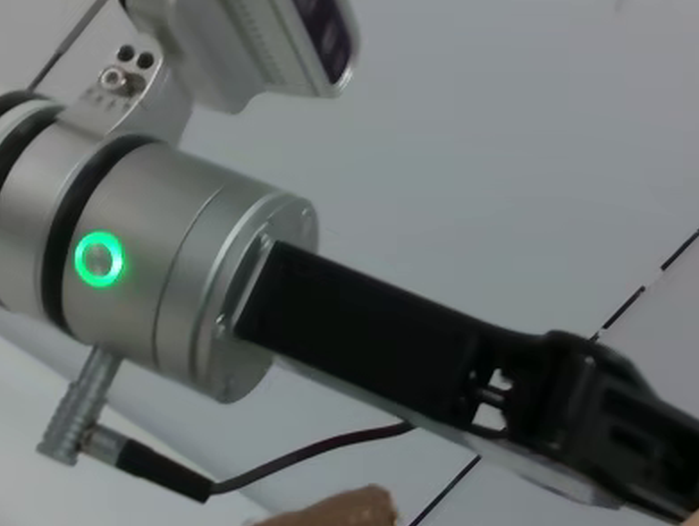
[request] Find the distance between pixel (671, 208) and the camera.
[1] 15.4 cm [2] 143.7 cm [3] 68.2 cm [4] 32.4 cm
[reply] [3] 68.2 cm
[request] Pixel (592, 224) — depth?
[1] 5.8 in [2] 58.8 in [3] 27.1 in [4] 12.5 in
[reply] [3] 27.1 in
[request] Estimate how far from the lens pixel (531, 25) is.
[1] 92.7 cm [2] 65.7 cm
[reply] [2] 65.7 cm
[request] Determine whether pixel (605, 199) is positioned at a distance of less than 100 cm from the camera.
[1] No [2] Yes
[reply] [2] Yes
